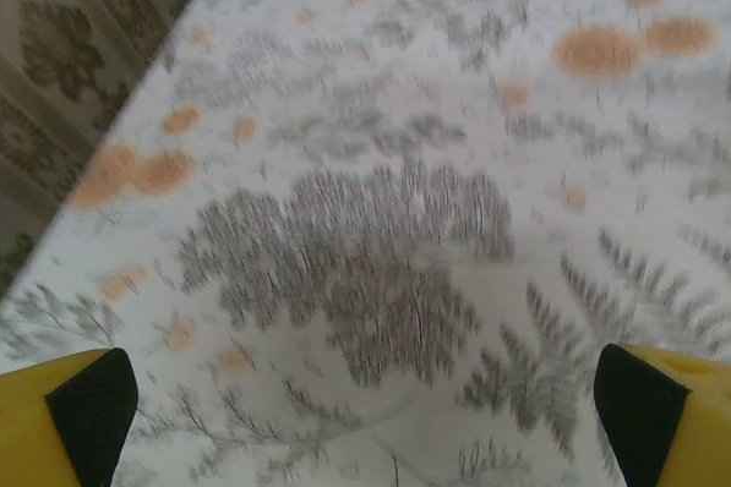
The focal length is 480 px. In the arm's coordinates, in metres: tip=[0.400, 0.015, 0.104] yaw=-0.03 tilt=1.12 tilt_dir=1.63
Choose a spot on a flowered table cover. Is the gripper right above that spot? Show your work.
Flowered table cover: pixel (421, 163)
Where the gripper would land: (411, 452)
Error right in the picture: about 0.015 m
Error up in the picture: about 0.125 m
Picture right, in the arm's axes = (cos(yaw), sin(yaw)) = (cos(-0.03), sin(-0.03)) = (1.000, -0.030)
Picture up, in the arm's axes = (-sin(yaw), cos(yaw)) = (0.030, 1.000)
Move = error right * picture right + error up * picture up = 0.015 * (1.000, -0.030) + 0.125 * (0.030, 1.000) = (0.019, 0.125) m
Goal = tip + move = (0.400, 0.015) + (0.019, 0.125) = (0.419, 0.140) m
Distance to move = sqrt(0.019^2 + 0.125^2) = 0.126 m
Lined up (within 0.02 m)? 0.126 >= 0.02, so no
